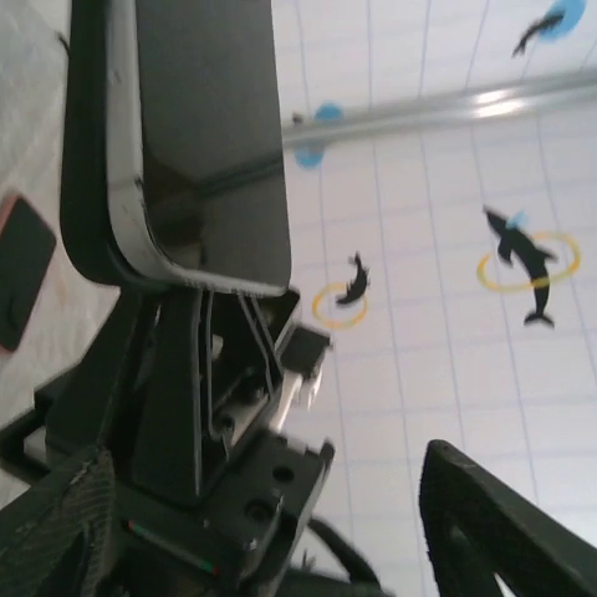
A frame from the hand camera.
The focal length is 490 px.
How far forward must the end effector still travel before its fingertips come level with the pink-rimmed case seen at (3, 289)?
0.319 m
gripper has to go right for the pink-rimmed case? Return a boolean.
false
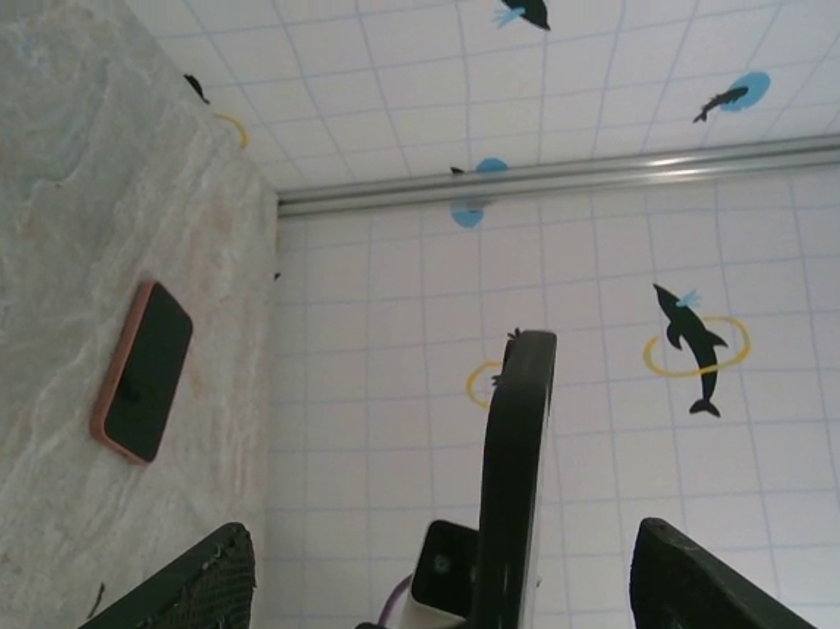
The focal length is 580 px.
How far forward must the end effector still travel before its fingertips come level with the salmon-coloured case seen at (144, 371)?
0.339 m
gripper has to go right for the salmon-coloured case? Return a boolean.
false
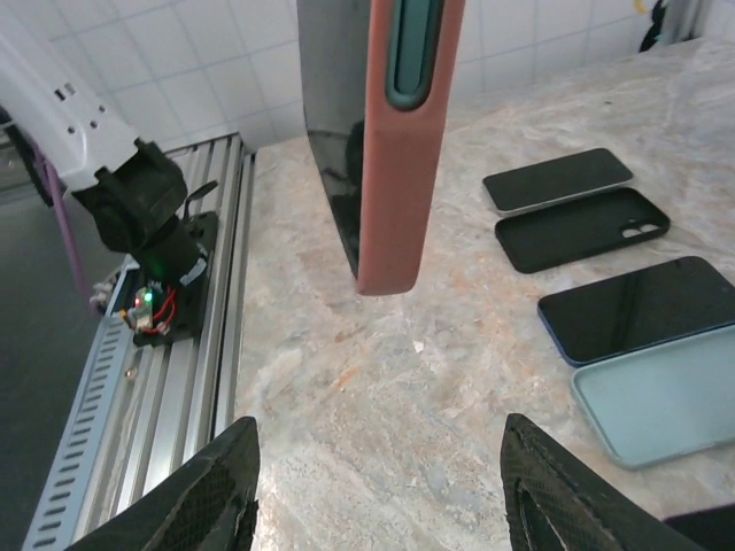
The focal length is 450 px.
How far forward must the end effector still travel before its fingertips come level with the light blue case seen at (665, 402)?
0.173 m
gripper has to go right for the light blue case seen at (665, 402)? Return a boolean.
true
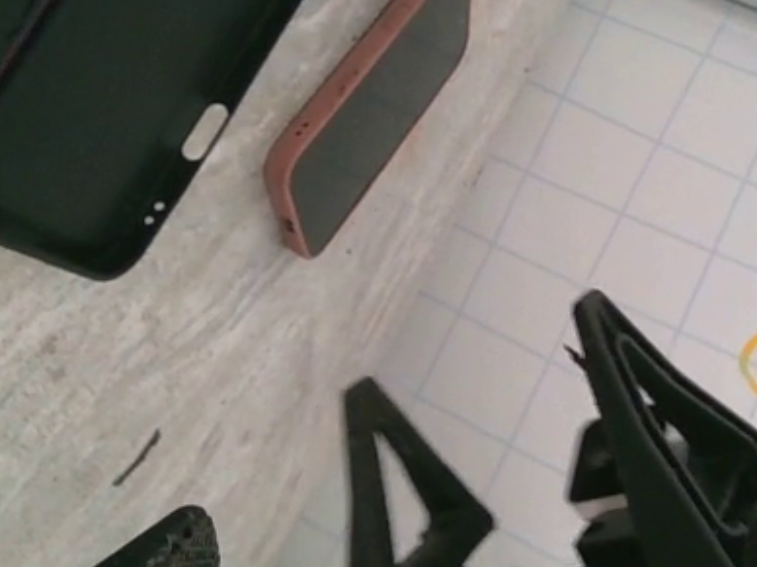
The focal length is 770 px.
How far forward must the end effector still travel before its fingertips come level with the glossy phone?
0.258 m
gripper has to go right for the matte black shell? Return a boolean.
false
